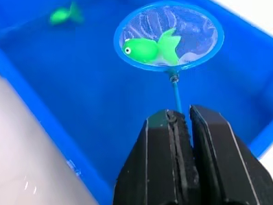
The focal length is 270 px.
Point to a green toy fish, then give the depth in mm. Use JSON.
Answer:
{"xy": [147, 48], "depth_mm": 176}

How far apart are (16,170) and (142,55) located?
149 millimetres

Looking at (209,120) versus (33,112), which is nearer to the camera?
(209,120)

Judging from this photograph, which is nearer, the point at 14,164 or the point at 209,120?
the point at 209,120

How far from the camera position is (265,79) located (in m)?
0.228

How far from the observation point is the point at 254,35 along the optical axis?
215 millimetres

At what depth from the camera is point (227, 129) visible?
0.229ft

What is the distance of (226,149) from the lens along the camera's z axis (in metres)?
0.063

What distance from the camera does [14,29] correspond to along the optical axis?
299mm

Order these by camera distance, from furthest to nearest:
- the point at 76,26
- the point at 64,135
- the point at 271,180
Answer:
the point at 76,26 → the point at 64,135 → the point at 271,180

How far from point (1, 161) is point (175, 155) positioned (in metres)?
0.219

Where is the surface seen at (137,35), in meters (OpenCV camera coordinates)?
(0.001, -0.046, 0.186)

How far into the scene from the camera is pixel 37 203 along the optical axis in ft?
0.719

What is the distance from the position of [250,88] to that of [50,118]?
0.173 m

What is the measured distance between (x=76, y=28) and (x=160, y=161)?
0.277 metres

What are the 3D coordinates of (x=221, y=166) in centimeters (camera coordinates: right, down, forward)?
(1.9, 1.4, 5.9)

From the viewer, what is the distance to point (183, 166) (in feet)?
0.209

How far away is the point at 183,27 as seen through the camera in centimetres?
18.2
